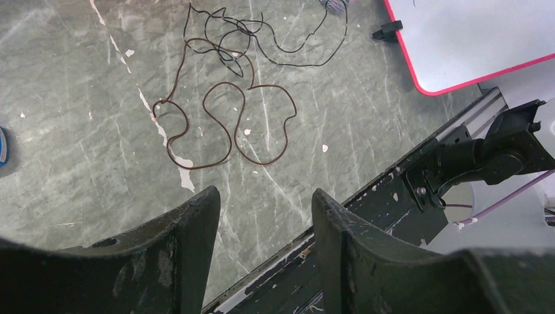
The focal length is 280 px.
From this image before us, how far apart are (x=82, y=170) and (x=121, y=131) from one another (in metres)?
0.047

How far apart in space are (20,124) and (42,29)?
0.293 ft

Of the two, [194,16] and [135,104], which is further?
[194,16]

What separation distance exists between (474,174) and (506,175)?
0.042m

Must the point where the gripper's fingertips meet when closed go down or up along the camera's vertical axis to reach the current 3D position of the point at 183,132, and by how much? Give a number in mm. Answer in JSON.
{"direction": "up", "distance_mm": 44}

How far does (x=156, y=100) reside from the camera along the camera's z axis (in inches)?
11.13

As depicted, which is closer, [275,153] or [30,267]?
[30,267]

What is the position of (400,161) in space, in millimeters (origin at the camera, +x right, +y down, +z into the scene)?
(190, 5, 432)

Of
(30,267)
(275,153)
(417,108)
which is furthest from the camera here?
(417,108)

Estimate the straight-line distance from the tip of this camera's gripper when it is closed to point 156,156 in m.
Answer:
0.168

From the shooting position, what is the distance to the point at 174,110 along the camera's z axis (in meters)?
0.289

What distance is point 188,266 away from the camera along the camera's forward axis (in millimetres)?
97

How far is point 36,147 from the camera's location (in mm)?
233

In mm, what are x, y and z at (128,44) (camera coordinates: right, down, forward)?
(-148, -114, 280)

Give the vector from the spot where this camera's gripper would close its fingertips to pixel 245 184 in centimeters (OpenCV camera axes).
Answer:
(-2.8, 1.0, 16.0)

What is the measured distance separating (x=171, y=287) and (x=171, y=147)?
0.717 feet

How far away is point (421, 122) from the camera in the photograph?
0.466 m

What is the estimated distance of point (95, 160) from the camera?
0.819ft

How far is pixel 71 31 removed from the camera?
259 mm

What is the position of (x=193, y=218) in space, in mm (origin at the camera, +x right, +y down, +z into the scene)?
(-30, 21, 101)

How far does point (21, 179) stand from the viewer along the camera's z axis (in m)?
0.224

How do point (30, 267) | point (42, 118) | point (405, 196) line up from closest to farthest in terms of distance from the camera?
point (30, 267) → point (42, 118) → point (405, 196)

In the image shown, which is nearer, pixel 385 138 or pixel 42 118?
pixel 42 118

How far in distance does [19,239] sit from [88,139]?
9.2 cm

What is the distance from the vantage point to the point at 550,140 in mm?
315

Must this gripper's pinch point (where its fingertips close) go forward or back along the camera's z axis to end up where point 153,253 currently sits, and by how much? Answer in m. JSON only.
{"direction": "back", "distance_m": 0.080}

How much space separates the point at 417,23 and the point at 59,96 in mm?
462
